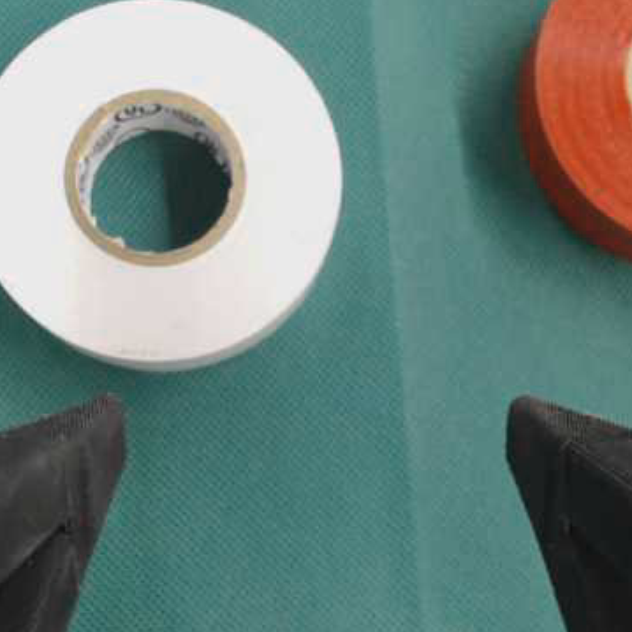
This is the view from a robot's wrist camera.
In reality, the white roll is 7.6 cm wide.
